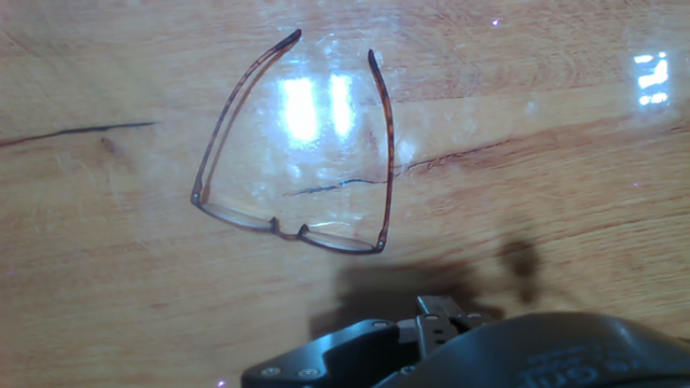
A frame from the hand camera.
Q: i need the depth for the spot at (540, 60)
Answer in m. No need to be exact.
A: About 0.35 meters
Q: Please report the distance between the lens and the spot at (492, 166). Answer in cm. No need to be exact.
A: About 35 centimeters
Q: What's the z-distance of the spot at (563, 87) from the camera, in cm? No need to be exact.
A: About 35 centimeters
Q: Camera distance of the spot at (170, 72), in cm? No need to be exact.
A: About 34 centimeters
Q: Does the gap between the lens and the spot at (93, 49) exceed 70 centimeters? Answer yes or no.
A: No
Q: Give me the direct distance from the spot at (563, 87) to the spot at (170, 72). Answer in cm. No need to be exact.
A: About 28 centimeters
